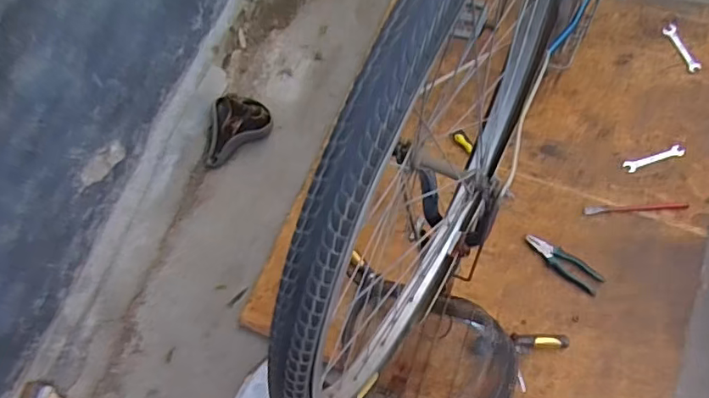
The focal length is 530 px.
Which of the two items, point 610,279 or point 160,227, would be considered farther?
point 160,227

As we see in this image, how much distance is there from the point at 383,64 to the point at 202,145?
4.238 ft

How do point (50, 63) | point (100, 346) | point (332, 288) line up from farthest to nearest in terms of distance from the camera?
point (100, 346) → point (50, 63) → point (332, 288)

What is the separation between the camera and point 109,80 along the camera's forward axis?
1.286m

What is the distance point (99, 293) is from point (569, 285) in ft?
3.754

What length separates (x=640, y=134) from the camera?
1.334 m

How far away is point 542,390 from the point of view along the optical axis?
1.144 metres

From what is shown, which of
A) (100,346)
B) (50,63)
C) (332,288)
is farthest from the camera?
(100,346)

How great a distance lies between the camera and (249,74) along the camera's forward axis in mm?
1624

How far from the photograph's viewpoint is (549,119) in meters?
1.390

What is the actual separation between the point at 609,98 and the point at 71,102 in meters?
1.317

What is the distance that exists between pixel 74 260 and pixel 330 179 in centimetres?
124.2

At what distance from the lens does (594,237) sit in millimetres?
1248

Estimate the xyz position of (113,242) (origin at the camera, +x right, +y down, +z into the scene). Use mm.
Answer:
(-628, 114, 1378)

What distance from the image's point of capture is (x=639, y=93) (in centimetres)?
137.3

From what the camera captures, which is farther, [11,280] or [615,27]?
[615,27]

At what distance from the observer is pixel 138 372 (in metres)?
1.298

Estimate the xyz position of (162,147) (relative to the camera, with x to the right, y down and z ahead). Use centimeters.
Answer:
(-53.6, -14.3, 147.9)

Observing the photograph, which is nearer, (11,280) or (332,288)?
(332,288)

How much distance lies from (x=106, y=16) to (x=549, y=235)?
1162mm

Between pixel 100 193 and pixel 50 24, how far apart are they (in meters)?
0.421

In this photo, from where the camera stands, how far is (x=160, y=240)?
1.424 meters

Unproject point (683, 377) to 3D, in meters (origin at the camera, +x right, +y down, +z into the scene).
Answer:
(0.704, 0.382, 1.134)
